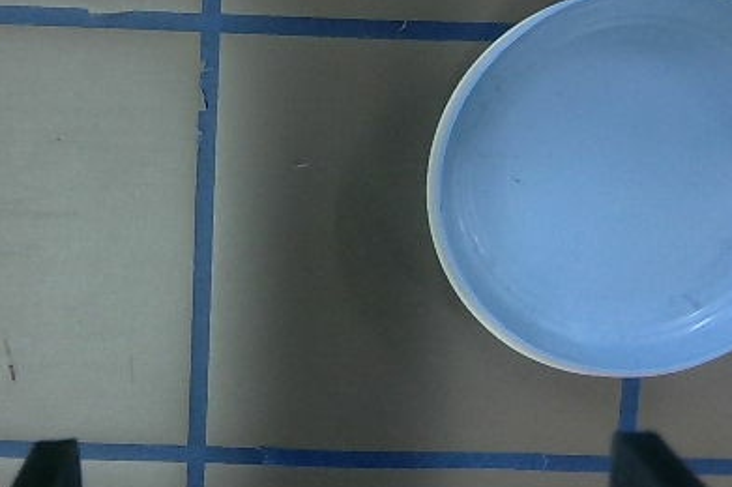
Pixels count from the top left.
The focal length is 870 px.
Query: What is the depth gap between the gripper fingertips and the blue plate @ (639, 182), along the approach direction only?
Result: about 314 millimeters
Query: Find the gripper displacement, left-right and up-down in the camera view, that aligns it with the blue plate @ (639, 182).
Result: right by 188 millimeters / up by 3 millimeters
